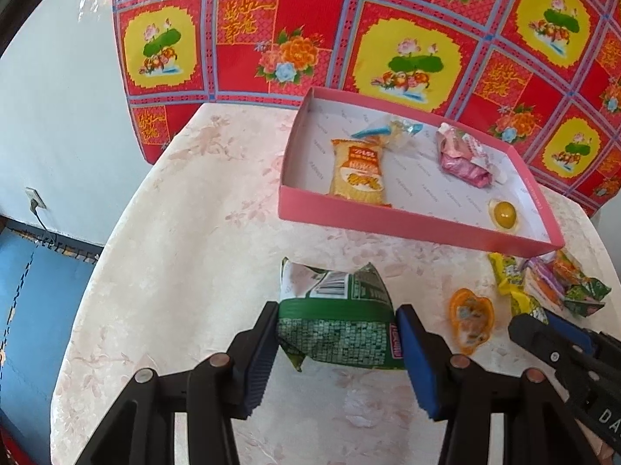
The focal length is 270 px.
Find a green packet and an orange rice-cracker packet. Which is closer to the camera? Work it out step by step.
Green packet: pixel (334, 317), depth ≈ 10.3 cm
Orange rice-cracker packet: pixel (356, 179), depth ≈ 19.4 cm
Depths: 10.3 < 19.4
Answer: green packet
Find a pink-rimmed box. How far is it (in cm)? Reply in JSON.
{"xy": [436, 207], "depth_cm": 23.1}
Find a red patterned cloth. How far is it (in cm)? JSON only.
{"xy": [530, 78], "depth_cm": 21.4}
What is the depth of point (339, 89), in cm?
26.9
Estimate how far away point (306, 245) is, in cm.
18.2
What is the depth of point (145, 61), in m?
0.208
